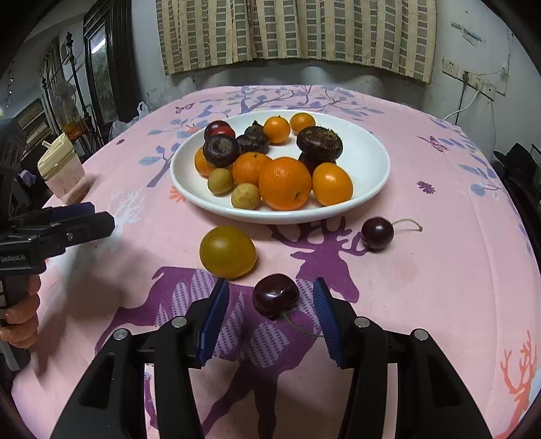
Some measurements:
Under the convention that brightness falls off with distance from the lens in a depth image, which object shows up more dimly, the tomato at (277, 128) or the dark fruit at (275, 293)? the tomato
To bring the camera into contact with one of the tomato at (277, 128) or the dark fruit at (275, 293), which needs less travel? the dark fruit
